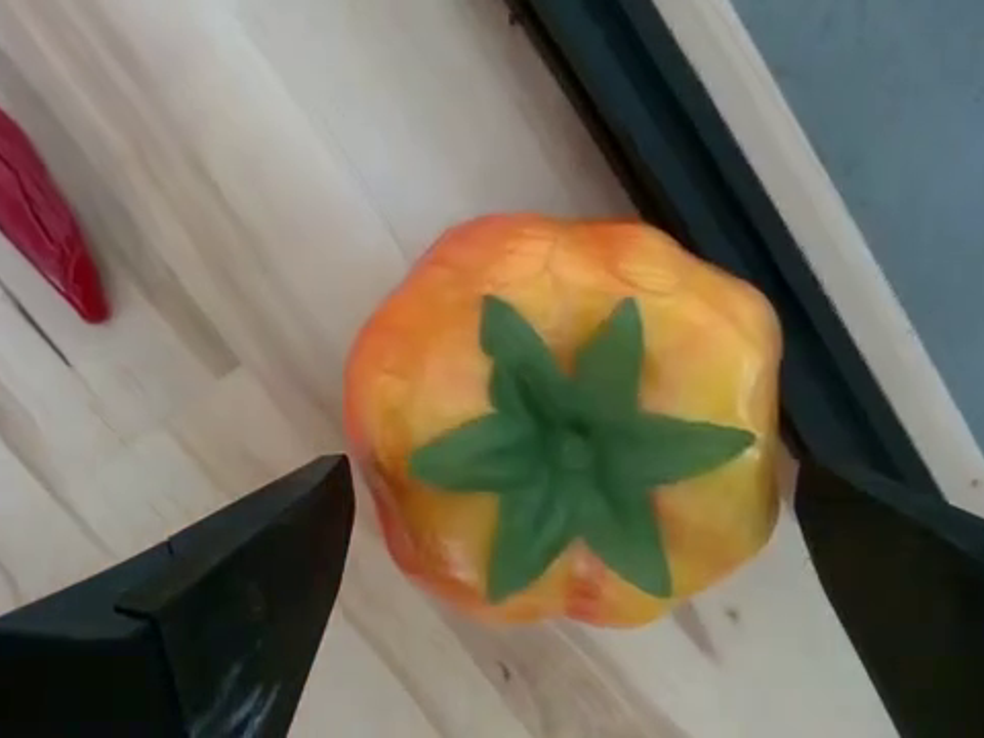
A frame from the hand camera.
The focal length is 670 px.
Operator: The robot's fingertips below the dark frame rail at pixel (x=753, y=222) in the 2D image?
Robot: Yes.
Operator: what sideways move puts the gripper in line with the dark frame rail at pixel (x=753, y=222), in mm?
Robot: Roughly 42 millimetres to the right.
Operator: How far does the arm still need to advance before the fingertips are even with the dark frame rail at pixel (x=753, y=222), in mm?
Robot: Estimated 52 millimetres.
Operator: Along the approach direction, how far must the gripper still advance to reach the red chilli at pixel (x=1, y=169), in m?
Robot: Approx. 0.04 metres.
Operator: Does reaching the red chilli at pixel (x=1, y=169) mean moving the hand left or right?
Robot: Left, no doubt.
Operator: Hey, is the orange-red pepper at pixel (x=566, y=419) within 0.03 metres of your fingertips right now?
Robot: yes
